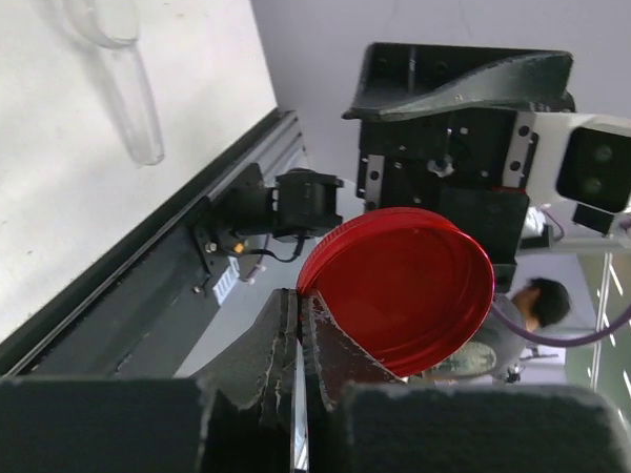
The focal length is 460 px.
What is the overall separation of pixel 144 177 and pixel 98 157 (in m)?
0.062

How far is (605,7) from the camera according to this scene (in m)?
0.651

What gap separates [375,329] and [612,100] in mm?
748

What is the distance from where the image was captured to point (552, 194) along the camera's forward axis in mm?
278

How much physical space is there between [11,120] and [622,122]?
403 millimetres

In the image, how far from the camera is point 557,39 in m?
0.687

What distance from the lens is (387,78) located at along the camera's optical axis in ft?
0.769

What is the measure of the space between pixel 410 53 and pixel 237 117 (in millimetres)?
452

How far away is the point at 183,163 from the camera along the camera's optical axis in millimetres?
525

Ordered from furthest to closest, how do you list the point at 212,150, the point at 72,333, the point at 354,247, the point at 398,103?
1. the point at 212,150
2. the point at 72,333
3. the point at 398,103
4. the point at 354,247

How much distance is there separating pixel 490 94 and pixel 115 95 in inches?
13.66

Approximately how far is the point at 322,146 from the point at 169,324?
50.7cm

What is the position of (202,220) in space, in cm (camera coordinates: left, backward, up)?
(13.8, -55.3, 2.0)

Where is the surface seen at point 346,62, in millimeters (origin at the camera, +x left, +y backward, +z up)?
(-52, -783, 297)

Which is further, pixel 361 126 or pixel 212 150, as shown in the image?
pixel 212 150

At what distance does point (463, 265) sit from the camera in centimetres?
15.6

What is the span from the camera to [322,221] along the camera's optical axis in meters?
0.552

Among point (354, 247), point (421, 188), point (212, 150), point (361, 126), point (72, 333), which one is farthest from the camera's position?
point (212, 150)

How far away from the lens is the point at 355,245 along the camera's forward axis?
0.479 feet

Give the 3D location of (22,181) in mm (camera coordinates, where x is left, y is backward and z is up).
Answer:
(218, -332, 41)

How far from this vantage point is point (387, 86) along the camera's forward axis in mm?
222

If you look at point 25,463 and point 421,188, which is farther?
point 421,188

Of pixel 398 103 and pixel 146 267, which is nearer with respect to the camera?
pixel 398 103
